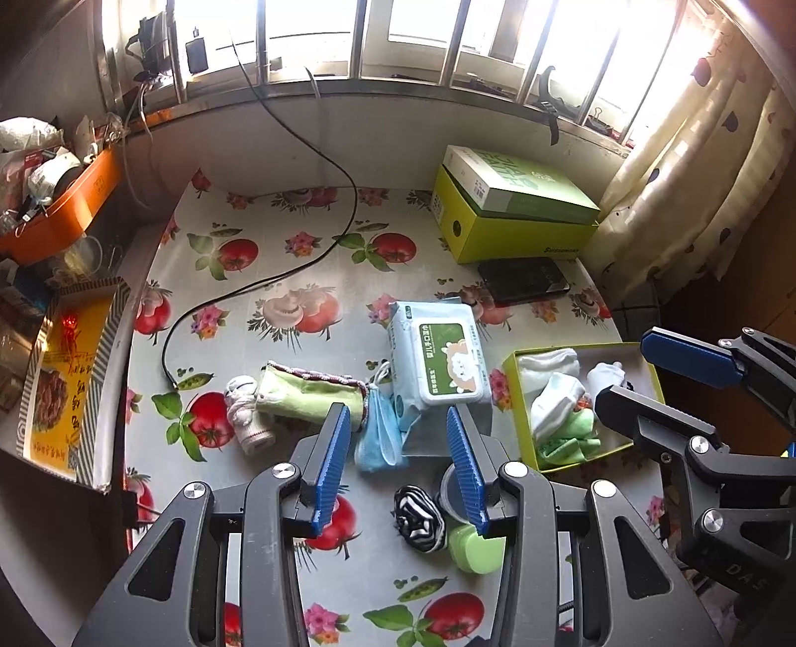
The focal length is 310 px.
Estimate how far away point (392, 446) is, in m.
0.287
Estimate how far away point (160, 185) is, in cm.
38.6
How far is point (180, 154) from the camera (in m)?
0.354
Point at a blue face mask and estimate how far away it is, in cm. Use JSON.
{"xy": [379, 448], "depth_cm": 29.4}
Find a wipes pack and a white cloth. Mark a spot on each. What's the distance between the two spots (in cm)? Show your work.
Wipes pack: pixel (438, 365), depth: about 29.9 cm
White cloth: pixel (562, 391), depth: about 30.8 cm
Offset in the image plane: about 15.2 cm
Depth offset = 30.8 - 29.9 = 0.9 cm
Total distance = sqrt(offset in the image plane^2 + depth offset^2) = sqrt(15.2^2 + 0.9^2) = 15.2 cm
